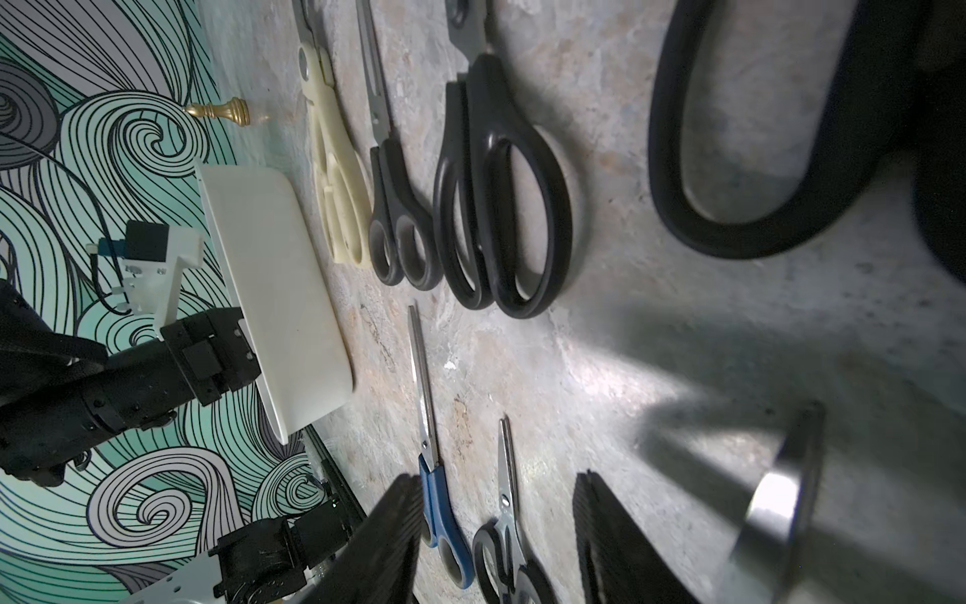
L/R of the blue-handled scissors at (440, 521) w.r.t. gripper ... left
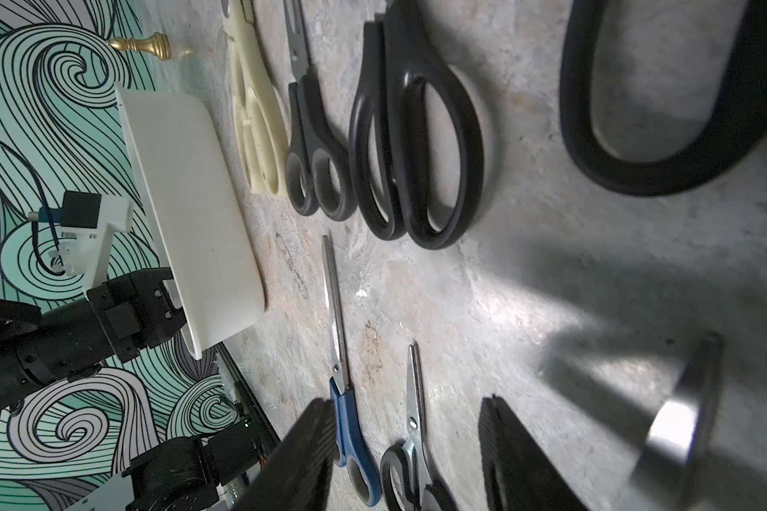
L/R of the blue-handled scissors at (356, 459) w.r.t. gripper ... left
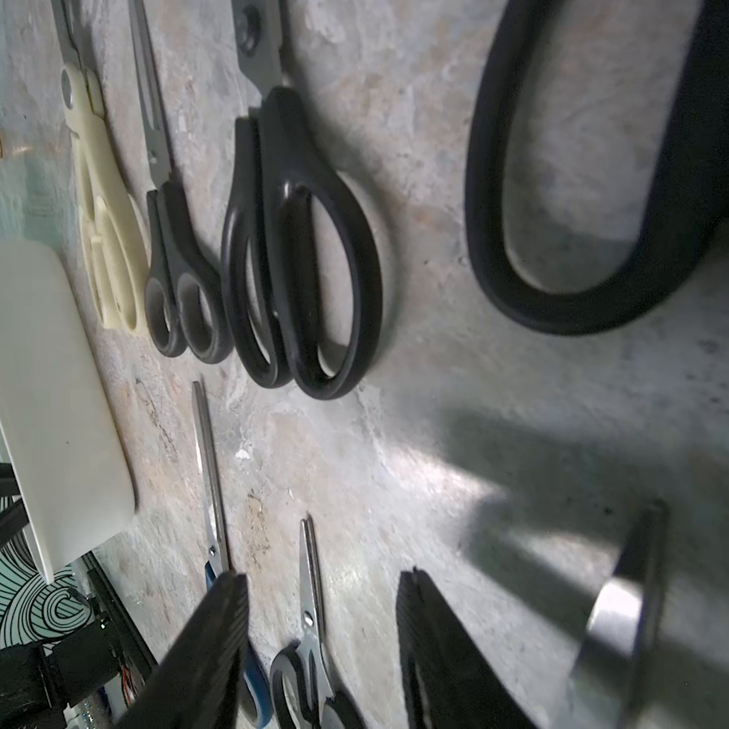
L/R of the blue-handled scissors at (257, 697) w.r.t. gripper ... left
